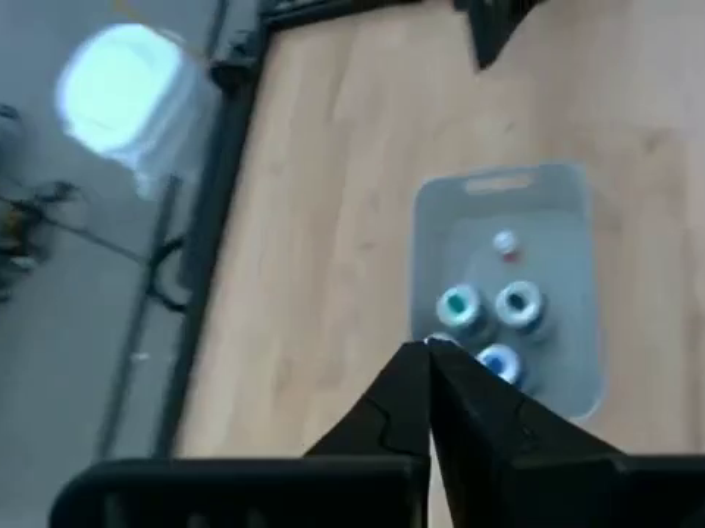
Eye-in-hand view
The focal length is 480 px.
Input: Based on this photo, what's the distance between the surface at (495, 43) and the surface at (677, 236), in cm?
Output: Approx. 21.9 centimetres
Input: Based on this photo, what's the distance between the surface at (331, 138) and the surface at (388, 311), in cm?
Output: Approx. 22.8 centimetres
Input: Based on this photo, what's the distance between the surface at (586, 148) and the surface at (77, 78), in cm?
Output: Approx. 132.9 centimetres
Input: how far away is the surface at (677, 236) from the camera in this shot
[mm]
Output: Approx. 374 millimetres
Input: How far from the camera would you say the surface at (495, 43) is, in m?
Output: Approx. 0.320 metres
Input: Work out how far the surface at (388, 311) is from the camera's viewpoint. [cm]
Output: Approx. 47.1 centimetres
